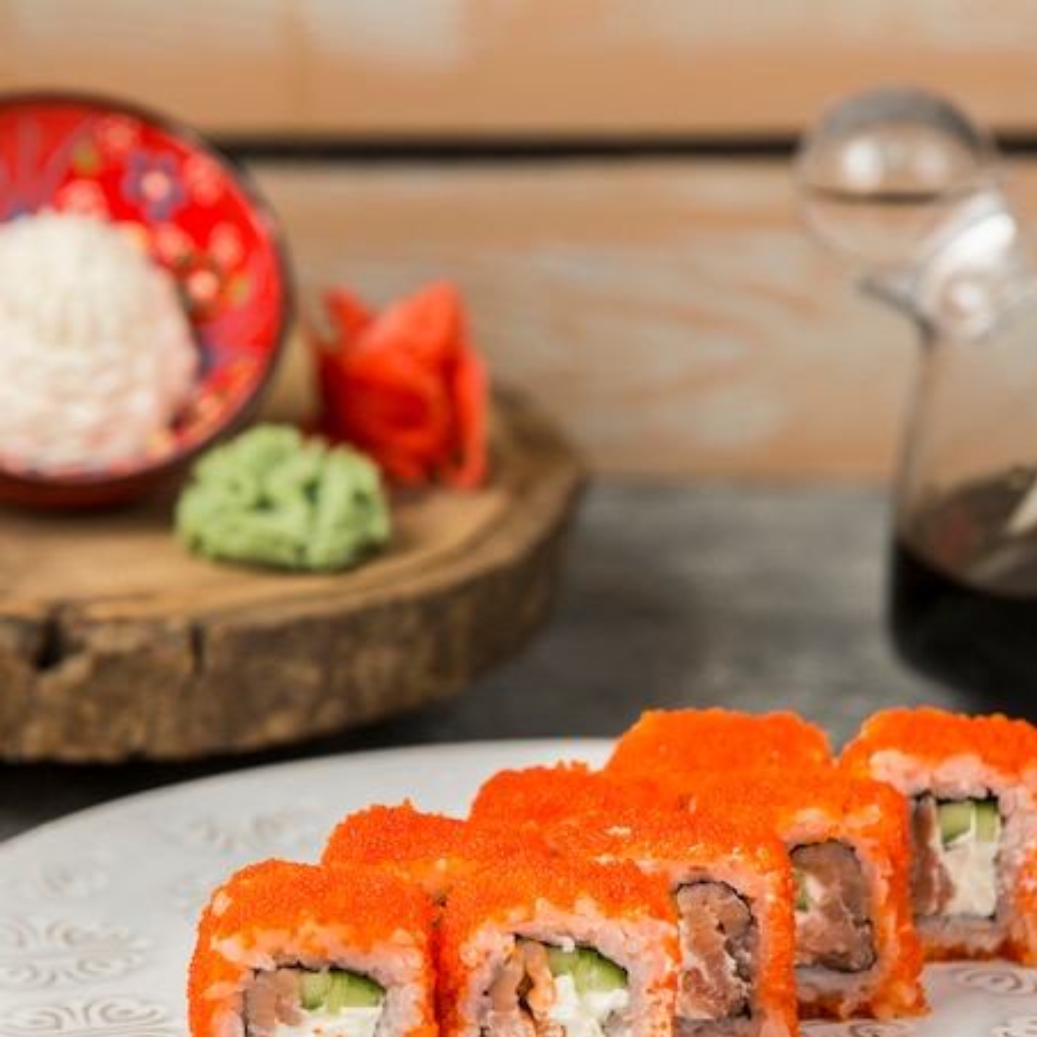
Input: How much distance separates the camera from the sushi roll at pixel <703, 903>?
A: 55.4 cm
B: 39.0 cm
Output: A
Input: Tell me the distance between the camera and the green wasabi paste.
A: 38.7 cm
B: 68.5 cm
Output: B
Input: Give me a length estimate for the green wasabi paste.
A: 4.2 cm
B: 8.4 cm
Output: A
